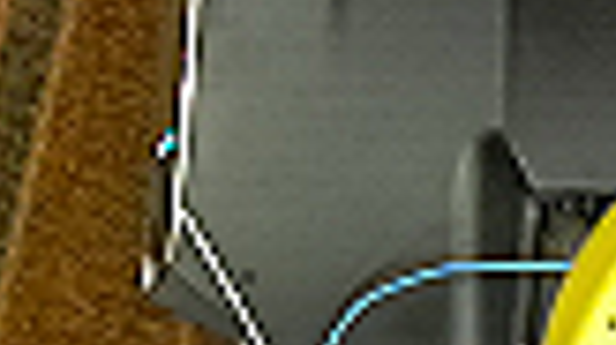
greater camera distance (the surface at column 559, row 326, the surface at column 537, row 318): surface at column 537, row 318
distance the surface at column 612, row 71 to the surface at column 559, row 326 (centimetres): 44.9
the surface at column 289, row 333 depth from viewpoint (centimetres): 42.7
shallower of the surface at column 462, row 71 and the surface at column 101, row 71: surface at column 462, row 71
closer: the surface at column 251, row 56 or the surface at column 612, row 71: surface at column 251, row 56
